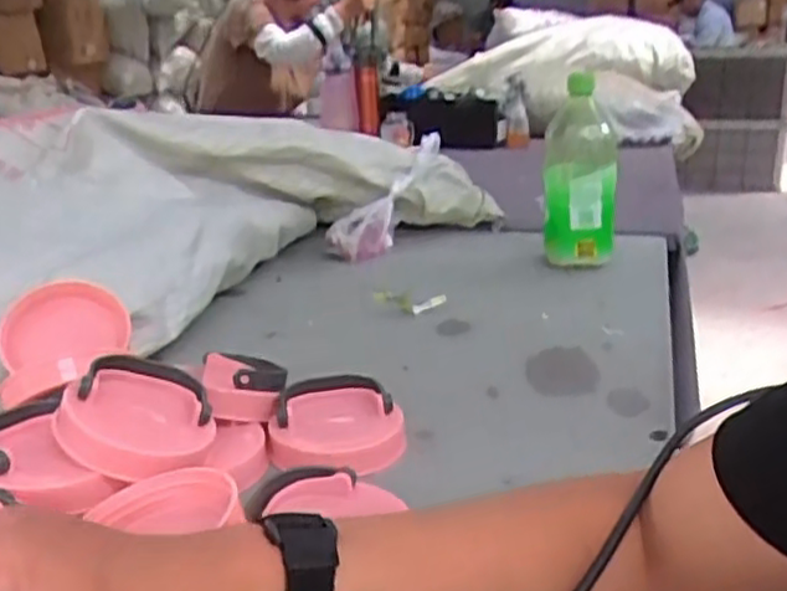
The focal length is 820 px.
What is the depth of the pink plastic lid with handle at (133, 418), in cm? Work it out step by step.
Endpoints: (51, 424), (215, 424)
Actual span: about 10.3 cm
Span in the image = 215 - 51 = 164 px
Distance from the camera = focal length * actual span / span in the image = 820 * 10.3 / 164 = 51.5 cm
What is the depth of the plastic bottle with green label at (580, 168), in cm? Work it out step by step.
Endpoints: (580, 71), (580, 266)
Actual span: about 22.2 cm
Span in the image = 266 - 71 = 195 px
Distance from the camera = focal length * actual span / span in the image = 820 * 22.2 / 195 = 93.4 cm
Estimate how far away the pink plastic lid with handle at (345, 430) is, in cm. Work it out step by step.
Endpoints: (267, 425), (404, 424)
Actual span: about 9.8 cm
Span in the image = sqrt((404 - 267)^2 + (425 - 424)^2) = 137 px
Distance from the camera = focal length * actual span / span in the image = 820 * 9.8 / 137 = 58.7 cm
